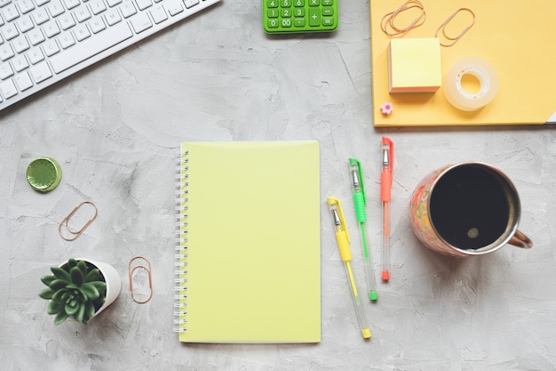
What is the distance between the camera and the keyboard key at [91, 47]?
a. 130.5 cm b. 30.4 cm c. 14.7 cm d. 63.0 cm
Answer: d
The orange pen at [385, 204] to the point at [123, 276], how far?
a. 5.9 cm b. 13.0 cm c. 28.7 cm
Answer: c
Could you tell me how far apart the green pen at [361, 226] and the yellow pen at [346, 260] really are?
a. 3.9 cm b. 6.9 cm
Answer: a
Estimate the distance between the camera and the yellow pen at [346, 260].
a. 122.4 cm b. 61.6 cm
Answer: b
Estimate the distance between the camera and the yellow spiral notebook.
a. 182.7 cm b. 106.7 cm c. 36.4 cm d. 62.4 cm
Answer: d
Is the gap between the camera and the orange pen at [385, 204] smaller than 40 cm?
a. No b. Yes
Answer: a
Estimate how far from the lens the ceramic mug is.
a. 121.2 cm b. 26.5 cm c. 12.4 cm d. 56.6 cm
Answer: d
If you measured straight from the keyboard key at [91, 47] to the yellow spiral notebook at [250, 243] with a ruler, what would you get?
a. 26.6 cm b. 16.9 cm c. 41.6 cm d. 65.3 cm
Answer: a
